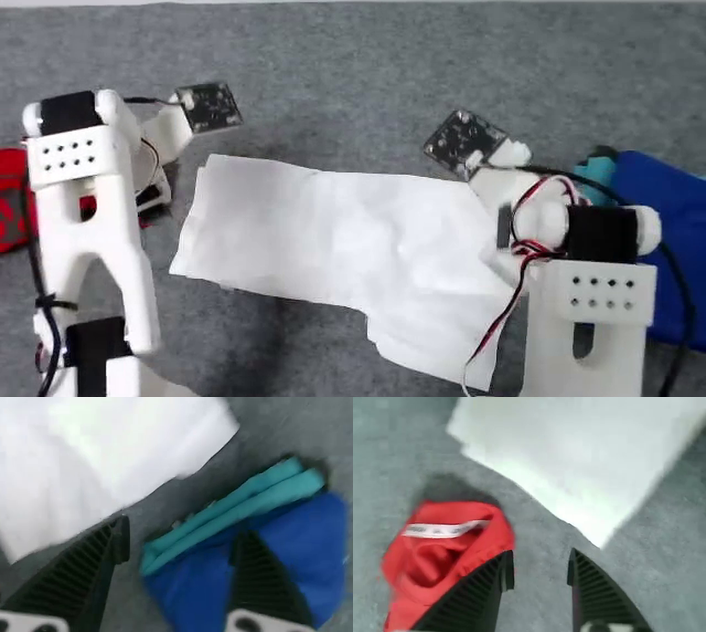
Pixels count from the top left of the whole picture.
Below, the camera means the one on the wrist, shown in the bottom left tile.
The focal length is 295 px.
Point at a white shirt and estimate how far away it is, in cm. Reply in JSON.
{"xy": [77, 431], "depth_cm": 23.6}
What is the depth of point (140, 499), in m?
0.26
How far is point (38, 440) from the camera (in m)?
0.23
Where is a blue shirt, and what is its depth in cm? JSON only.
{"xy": [315, 556], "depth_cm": 25.9}
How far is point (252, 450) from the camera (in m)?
0.28
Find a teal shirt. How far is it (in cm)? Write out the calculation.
Position in the image: (235, 507)
Edges: (141, 554), (316, 468)
Apparent size = √((316 - 141)² + (554 - 468)²) = 195 px
Physical size ≈ 16.6 cm
Depth = focal length × physical size / apparent size = 295 × 16.6 / 195 = 25.1 cm
